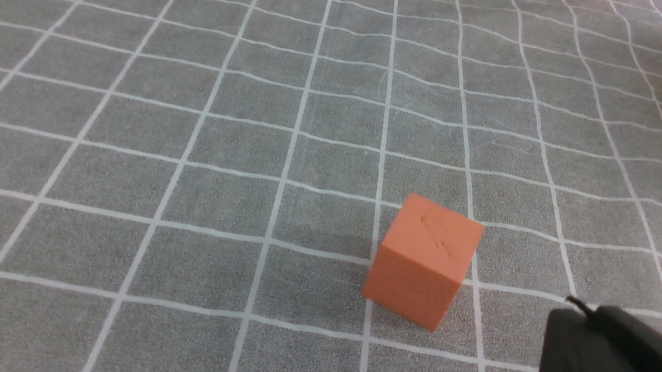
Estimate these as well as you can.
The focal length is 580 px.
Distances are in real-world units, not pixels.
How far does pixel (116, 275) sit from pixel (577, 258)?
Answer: 214 millimetres
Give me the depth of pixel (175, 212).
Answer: 258 millimetres
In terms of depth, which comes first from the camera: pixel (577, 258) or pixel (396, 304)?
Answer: pixel (396, 304)
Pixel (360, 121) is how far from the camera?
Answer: 329 millimetres
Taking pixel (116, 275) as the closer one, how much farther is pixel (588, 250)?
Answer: 62 millimetres
